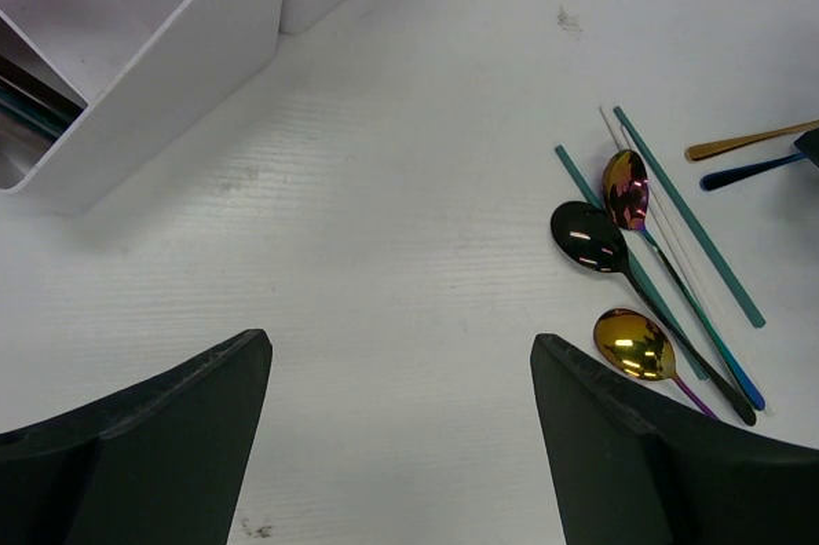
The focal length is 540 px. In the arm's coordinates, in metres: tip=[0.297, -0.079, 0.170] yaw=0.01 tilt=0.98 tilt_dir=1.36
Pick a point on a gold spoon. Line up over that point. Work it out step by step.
Gold spoon: at (695, 153)
Where the gripper would land: (325, 330)
Offset right in the picture ≈ 0.251 m
Offset up in the picture ≈ 0.119 m
Picture right, in the arm's axes = (cos(yaw), sin(yaw)) = (cos(0.01), sin(0.01)) = (1.000, 0.010)
Picture up, in the arm's axes = (-sin(yaw), cos(yaw)) = (-0.010, 1.000)
Move = offset right × picture right + offset up × picture up = 0.251 × (1.000, 0.010) + 0.119 × (-0.010, 1.000) = (0.250, 0.122) m
Target = tip + move = (0.297, -0.079) + (0.250, 0.122) = (0.547, 0.043) m
Length of the move = √(0.250² + 0.122²) = 0.278 m
Lined up before moving (within 0.02 m)? 0.278 ≥ 0.02, so no
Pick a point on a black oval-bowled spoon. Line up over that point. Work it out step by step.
Black oval-bowled spoon: at (585, 233)
Where the gripper would land: (325, 330)
Offset right in the picture ≈ 0.156 m
Offset up in the picture ≈ 0.058 m
Picture right, in the arm's axes = (cos(yaw), sin(yaw)) = (cos(0.01), sin(0.01)) = (1.000, 0.010)
Picture up, in the arm's axes = (-sin(yaw), cos(yaw)) = (-0.010, 1.000)
Move = offset right × picture right + offset up × picture up = 0.156 × (1.000, 0.010) + 0.058 × (-0.010, 1.000) = (0.155, 0.060) m
Target = tip + move = (0.297, -0.079) + (0.155, 0.060) = (0.452, -0.019) m
Length of the move = √(0.155² + 0.060²) = 0.166 m
Lined up before moving (within 0.02 m)? 0.166 ≥ 0.02, so no
